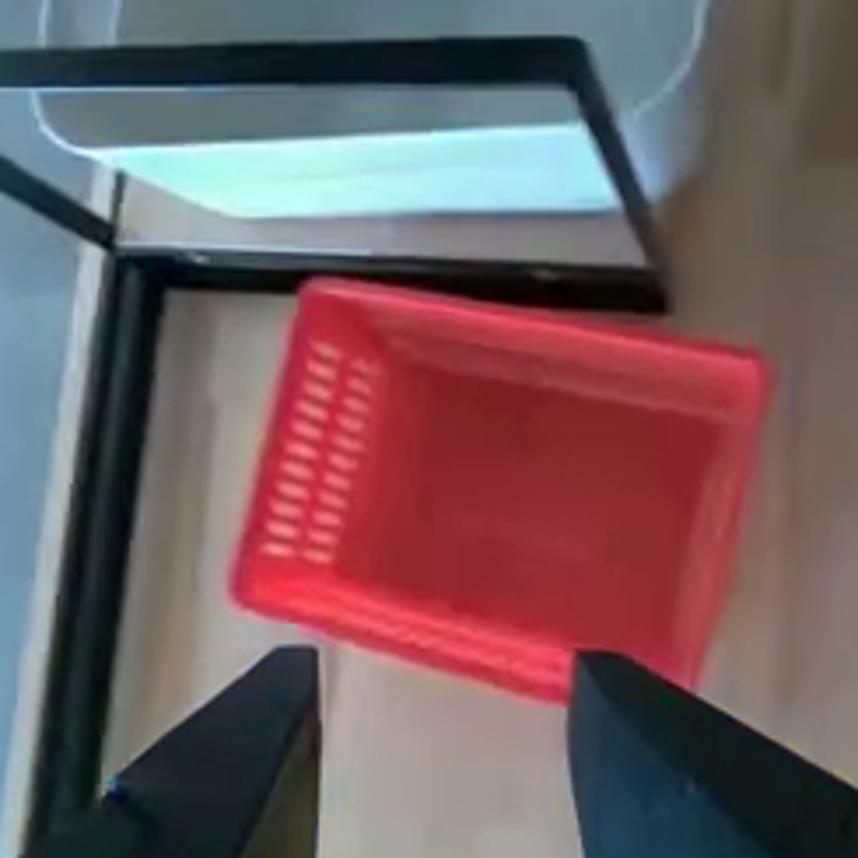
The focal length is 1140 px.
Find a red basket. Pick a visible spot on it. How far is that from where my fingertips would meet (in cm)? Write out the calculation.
Where the fingertips would meet: pixel (467, 706), depth ≈ 11.0 cm
Red basket: pixel (502, 523), depth ≈ 40.0 cm
Forward = object depth - fingertip depth = 40.0 - 11.0 = 29.0 cm
Right of the fingertips ≈ 3.9 cm
Down from the fingertips ≈ -1.4 cm
Total distance = sqrt(forward^2 + right^2 + down^2) = sqrt(29.0^2 + 3.9^2 + (-1.4)^2) = 29.3 cm
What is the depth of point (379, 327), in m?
0.388
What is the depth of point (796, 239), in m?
0.373
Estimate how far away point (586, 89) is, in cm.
22.9
